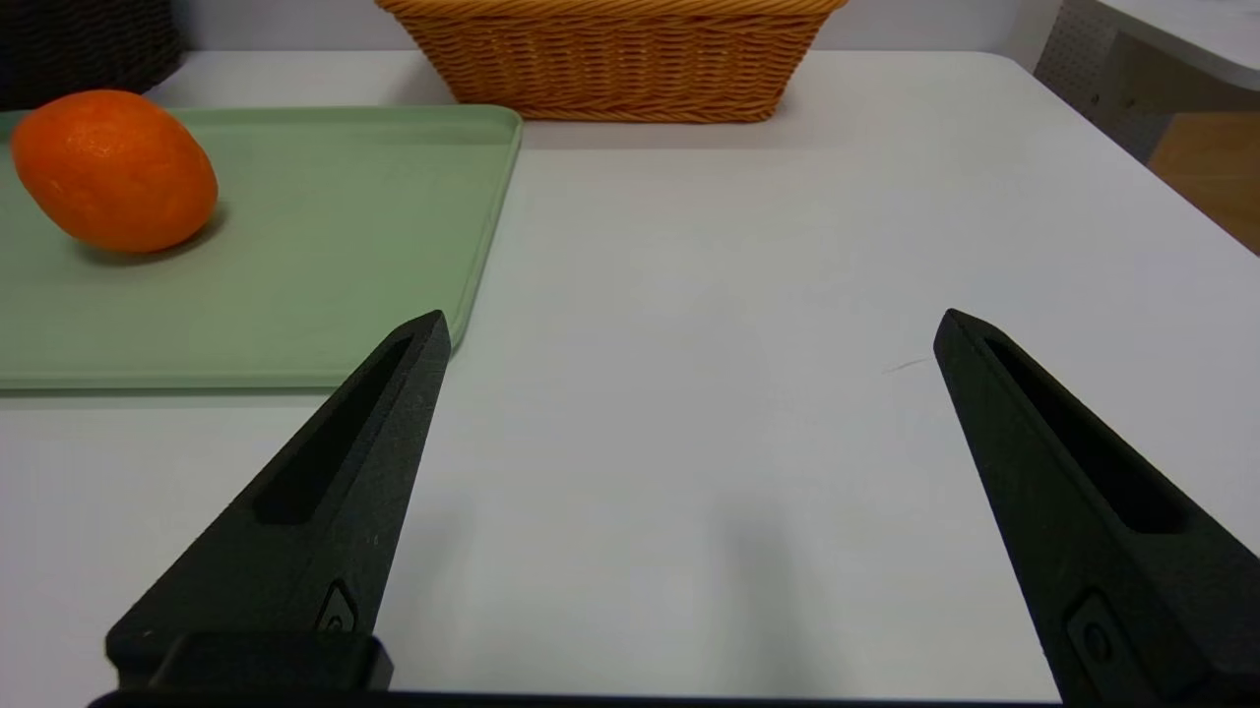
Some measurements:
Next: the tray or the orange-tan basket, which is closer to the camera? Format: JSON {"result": "tray"}
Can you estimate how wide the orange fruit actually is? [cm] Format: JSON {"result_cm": 7.2}
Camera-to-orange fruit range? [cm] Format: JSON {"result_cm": 28.8}
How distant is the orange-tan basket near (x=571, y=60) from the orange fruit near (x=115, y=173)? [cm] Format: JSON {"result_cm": 25.5}
